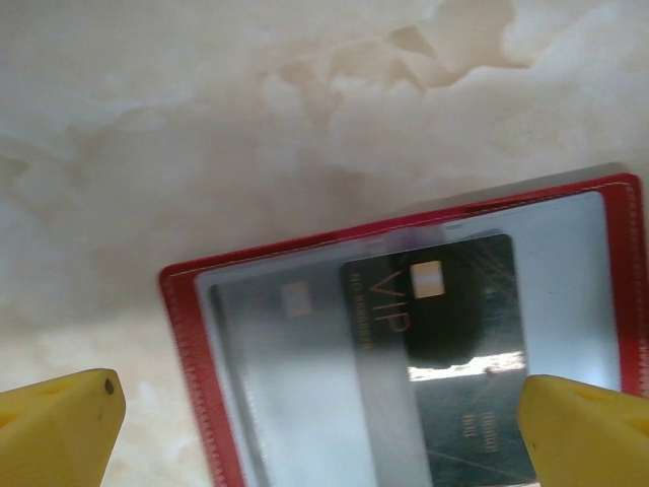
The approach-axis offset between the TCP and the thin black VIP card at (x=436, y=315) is 4.1cm.
